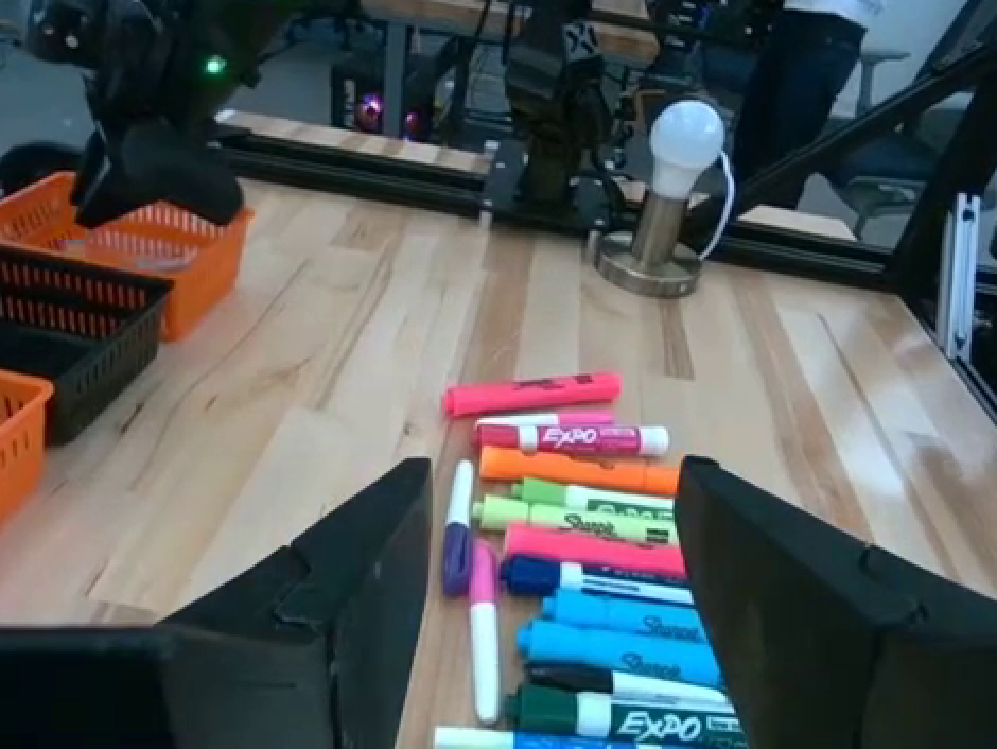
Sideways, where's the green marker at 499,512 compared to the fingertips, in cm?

left 1.0

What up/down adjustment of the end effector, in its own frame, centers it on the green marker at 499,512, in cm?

down 13.3

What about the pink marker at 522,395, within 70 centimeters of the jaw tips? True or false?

true

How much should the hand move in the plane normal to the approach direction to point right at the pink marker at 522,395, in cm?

right 0.5 and down 10.7

